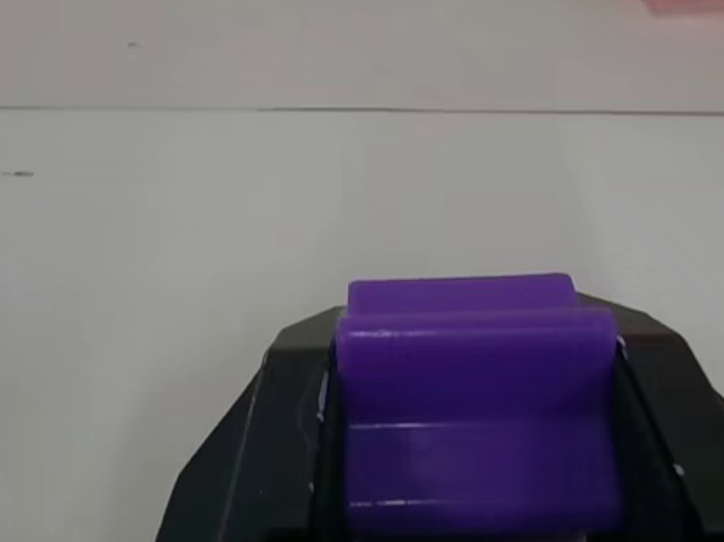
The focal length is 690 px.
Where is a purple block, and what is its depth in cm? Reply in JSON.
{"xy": [471, 403], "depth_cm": 7.6}
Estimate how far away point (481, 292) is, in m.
0.084
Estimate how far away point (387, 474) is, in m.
0.074
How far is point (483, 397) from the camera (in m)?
0.076
